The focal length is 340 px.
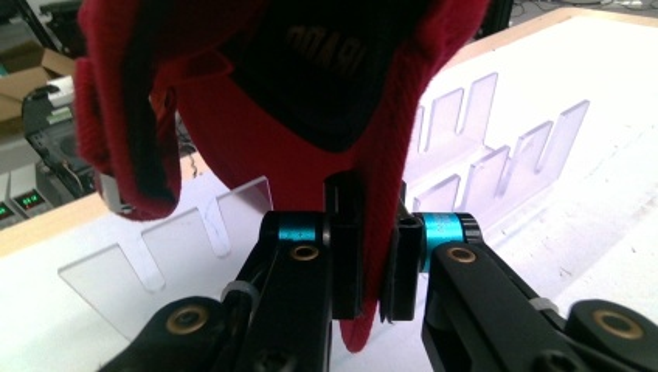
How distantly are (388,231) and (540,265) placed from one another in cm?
16.9

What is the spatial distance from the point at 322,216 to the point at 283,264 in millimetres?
22

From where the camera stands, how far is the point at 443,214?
0.088 m

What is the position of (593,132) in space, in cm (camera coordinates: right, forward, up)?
(23.1, 29.2, 4.7)

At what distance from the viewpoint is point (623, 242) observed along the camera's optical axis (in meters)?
0.207

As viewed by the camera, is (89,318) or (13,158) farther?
(13,158)

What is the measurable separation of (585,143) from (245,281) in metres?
0.321

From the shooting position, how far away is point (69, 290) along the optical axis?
0.228 meters

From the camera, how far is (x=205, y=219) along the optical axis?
0.176 m

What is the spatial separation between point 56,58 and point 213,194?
2376mm

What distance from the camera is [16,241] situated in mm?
292

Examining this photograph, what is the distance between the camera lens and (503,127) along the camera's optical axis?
1.022 feet

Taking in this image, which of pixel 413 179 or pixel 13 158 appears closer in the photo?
pixel 413 179

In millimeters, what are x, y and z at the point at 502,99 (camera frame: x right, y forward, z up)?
(180, 350, 90)

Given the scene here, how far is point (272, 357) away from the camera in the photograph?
47mm

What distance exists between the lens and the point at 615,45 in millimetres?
419

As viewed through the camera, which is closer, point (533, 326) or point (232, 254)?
point (533, 326)
